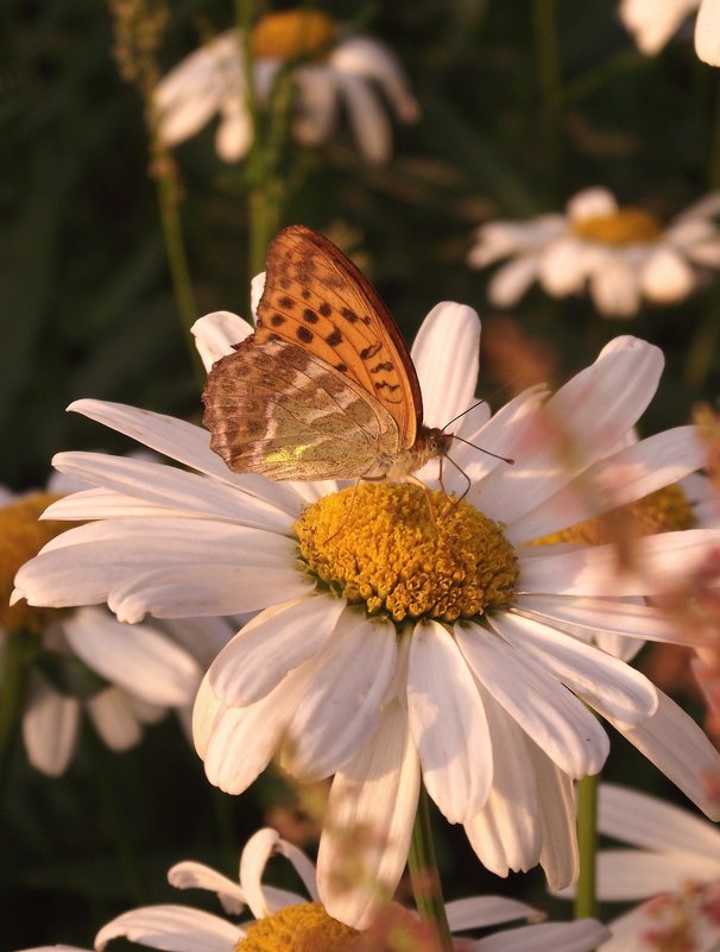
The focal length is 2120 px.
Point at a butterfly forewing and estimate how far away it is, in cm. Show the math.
Location: (338, 322)
Endpoints: (273, 241), (421, 422)
Span in pixels = sqrt((421 - 273)**2 + (422 - 241)**2) = 234 px
Real span ~ 3.2 cm
Depth = focal length * real span / span in pixels = 2120 * 3.2 / 234 = 29.0 cm
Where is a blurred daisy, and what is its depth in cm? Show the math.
Location: (314, 83)
Endpoints: (155, 93), (406, 81)
Span in pixels = sqrt((406 - 155)**2 + (93 - 81)**2) = 251 px
Real span ~ 7.6 cm
Depth = focal length * real span / span in pixels = 2120 * 7.6 / 251 = 64.2 cm
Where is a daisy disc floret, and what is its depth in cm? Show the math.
Location: (406, 552)
Endpoints: (295, 528), (513, 578)
Span in pixels = sqrt((513 - 295)**2 + (578 - 528)**2) = 224 px
Real span ~ 3.0 cm
Depth = focal length * real span / span in pixels = 2120 * 3.0 / 224 = 28.4 cm
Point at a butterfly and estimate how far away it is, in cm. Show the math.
Location: (320, 377)
Endpoints: (284, 229), (343, 477)
Span in pixels = sqrt((343 - 284)**2 + (477 - 229)**2) = 255 px
Real span ~ 3.6 cm
Depth = focal length * real span / span in pixels = 2120 * 3.6 / 255 = 29.9 cm
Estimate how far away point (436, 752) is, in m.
0.24
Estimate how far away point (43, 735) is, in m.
0.39
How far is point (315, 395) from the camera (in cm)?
30.9
